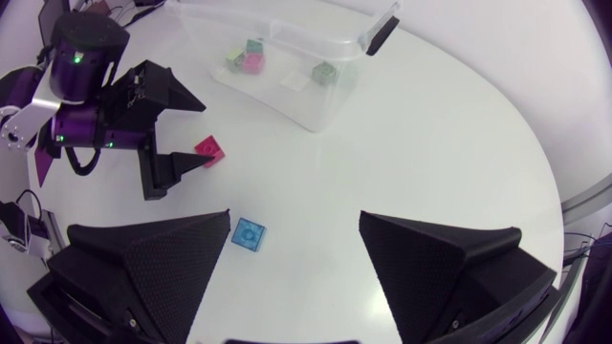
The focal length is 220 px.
<question>Distance between the point at (248, 15) and the point at (288, 197) please
(in inches)</question>
<answer>8.4in.</answer>
<question>From the camera, how far is the point at (120, 72) in inches?</question>
<answer>16.0in.</answer>
<question>Please tell me the depth of the point at (248, 15) as seen from the camera. (in inches)</question>
<answer>6.3in.</answer>
<question>Need depth of the point at (245, 227) from the camera. (in inches)</question>
<answer>9.4in.</answer>
<question>Guess how far the point at (288, 197) is from the lens. (in inches)</question>
<answer>10.9in.</answer>
<question>What's the range from the camera to the point at (136, 177) in inches?</question>
<answer>11.3in.</answer>
